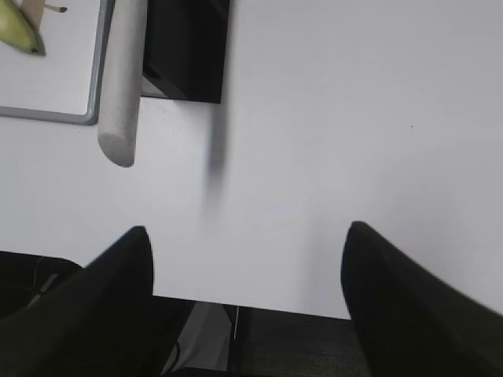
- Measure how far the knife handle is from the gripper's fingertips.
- 14.6cm
